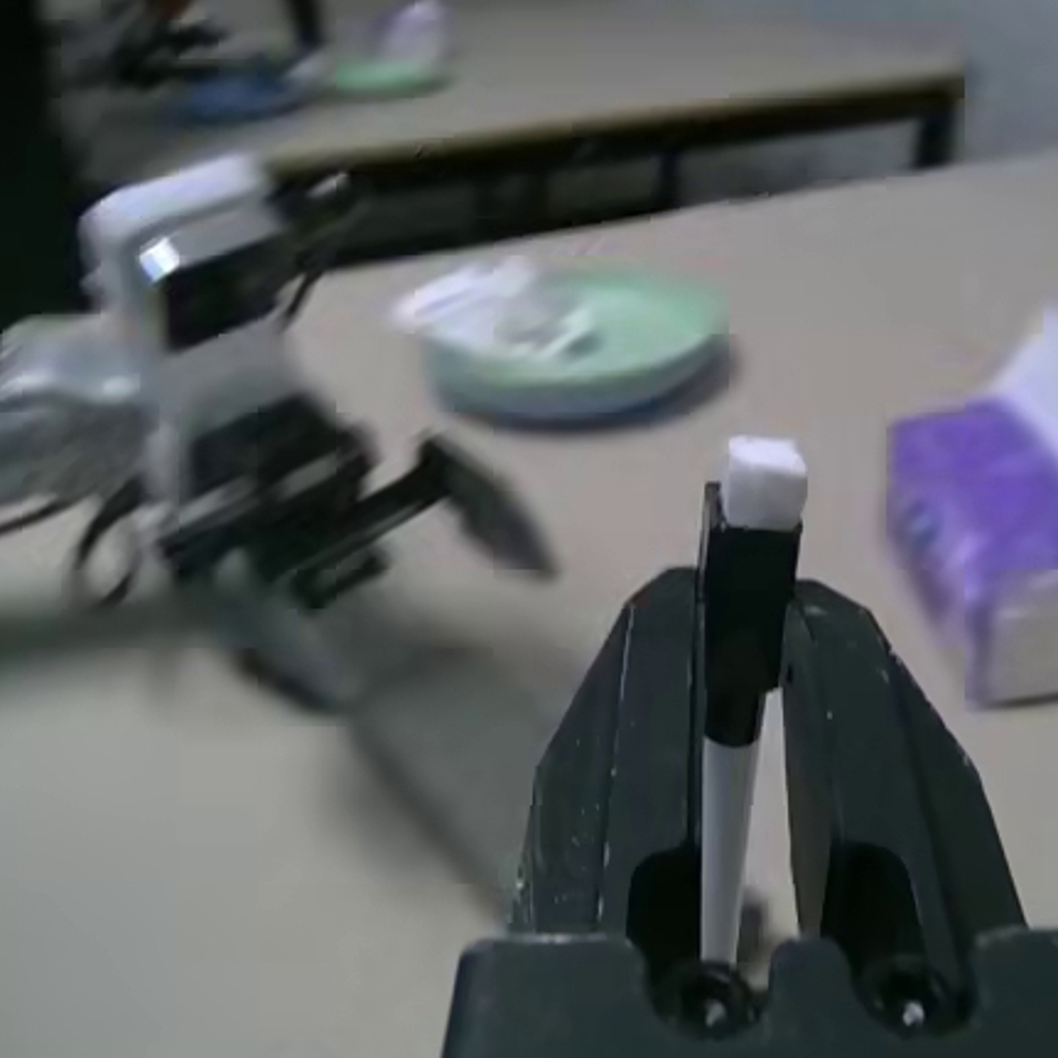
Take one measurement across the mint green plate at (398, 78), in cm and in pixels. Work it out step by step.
Physical span ≈ 16.6 cm
Edge pixels: (327, 78), (445, 78)
Span in pixels = 445 - 327 = 118 px
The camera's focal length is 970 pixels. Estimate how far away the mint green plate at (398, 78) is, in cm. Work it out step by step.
Depth = focal length * physical span / span in pixels = 970 * 16.6 / 118 = 136.5 cm
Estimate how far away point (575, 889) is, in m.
0.077
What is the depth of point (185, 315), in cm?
26.4
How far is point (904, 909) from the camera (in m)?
0.076
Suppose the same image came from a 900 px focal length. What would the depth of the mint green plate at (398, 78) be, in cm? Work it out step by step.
Depth = focal length * physical span / span in pixels = 900 * 16.6 / 118 = 126.6 cm
